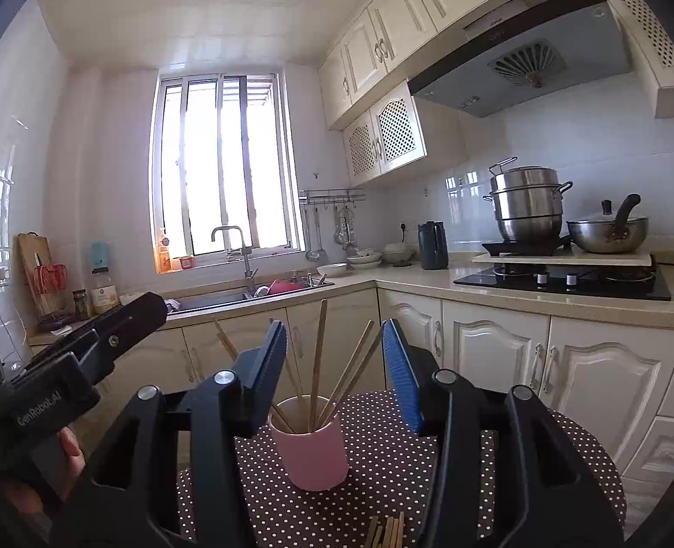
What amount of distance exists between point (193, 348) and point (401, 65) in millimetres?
1482

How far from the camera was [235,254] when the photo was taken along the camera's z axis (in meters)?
1.492

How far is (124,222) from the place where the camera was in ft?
3.727

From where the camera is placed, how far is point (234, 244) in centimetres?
152.7

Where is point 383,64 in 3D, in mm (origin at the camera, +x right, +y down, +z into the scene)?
(233, -1013, 1000)

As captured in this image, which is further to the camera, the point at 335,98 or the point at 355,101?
the point at 335,98

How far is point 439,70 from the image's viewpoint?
2.246 feet

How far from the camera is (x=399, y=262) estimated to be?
5.335 feet

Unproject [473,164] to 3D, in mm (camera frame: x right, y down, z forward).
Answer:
(718, -563, 1186)

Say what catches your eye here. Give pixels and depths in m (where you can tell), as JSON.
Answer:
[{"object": "wooden chopsticks", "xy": [319, 351]}, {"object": "pink cup", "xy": [312, 451], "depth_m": 0.239}]

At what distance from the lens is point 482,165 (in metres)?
1.144

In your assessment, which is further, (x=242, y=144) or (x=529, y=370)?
(x=242, y=144)

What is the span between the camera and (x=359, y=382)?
47.36 inches

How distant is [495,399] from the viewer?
6.9 cm

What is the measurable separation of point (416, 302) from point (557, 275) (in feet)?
1.731

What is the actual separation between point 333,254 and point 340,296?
2.072 feet

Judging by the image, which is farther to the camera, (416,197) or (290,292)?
(416,197)

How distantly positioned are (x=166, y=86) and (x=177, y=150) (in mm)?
552
